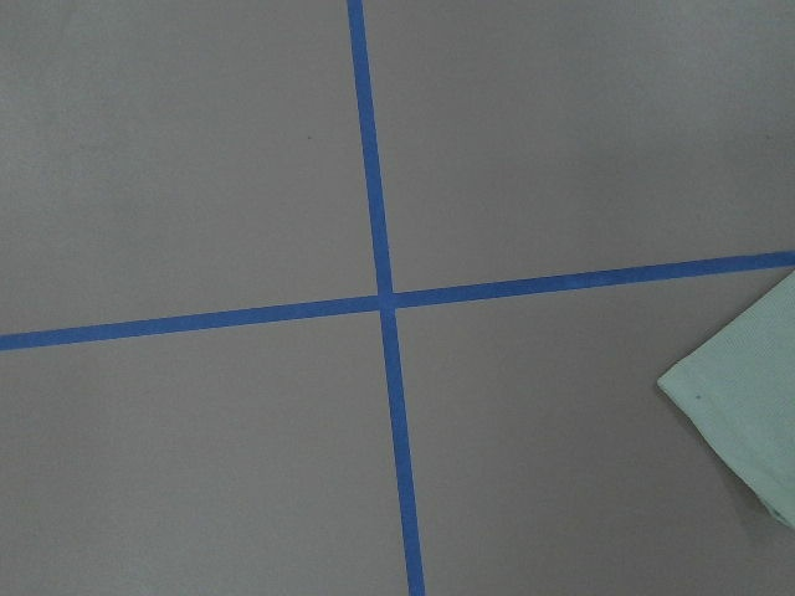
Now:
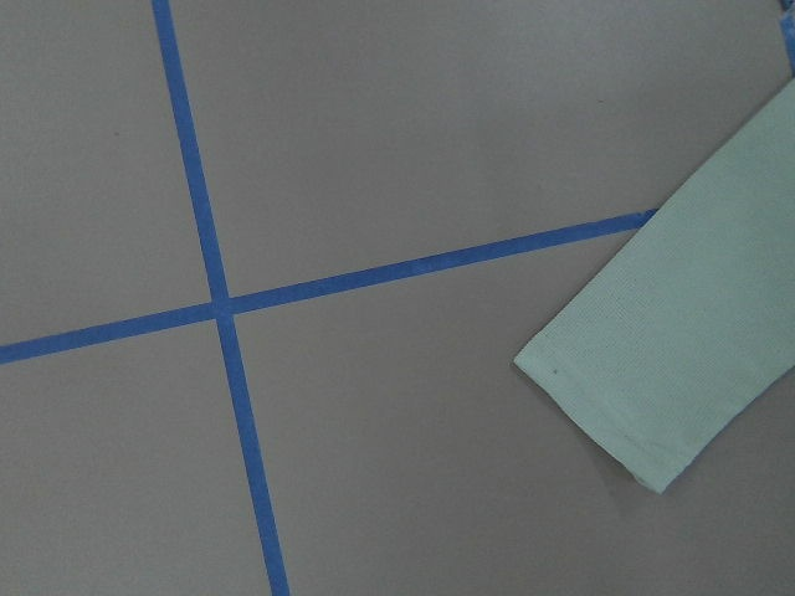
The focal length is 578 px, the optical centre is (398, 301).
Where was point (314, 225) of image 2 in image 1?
[477, 234]
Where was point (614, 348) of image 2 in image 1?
[760, 381]
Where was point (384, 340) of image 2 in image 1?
[532, 348]
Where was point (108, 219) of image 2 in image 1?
[295, 212]
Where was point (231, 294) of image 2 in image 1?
[395, 290]
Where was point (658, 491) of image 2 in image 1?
[793, 526]
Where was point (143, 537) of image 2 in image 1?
[298, 499]
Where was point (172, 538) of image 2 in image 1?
[322, 504]
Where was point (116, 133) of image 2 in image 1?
[308, 136]
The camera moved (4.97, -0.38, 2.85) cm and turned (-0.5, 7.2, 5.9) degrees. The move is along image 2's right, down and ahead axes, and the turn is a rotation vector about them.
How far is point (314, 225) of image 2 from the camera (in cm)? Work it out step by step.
Match in image 1: (477, 234)
Lens distortion: small
With the camera's turn undone = (477, 234) rotated by (0.5, -7.2, -5.9) degrees = (397, 225)
Parallax in x = 397 - 314 = 83 px
Pixels from centre = 397 - 398 = -1 px
Depth = (focal length × move right - pixels from centre × move ahead) / parallax = (578 × 4.97 - (-1) × 2.85) / 83 = (2872.66 - (-2.85)) / 83 = 2875.51 / 83 = 34.6 cm
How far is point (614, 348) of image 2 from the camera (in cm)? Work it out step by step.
Match in image 1: (760, 381)
Lens distortion: small
With the camera's turn undone = (760, 381) rotated by (0.5, -7.2, -5.9) degrees = (671, 339)
Parallax in x = 671 - 614 = 57 px
Pixels from centre = 671 - 398 = 273 px
Depth = (focal length × move right - pixels from centre × move ahead) / parallax = (578 × 4.97 - 273 × 2.85) / 57 = (2872.66 - 778.05) / 57 = 2094.61 / 57 = 36.7 cm
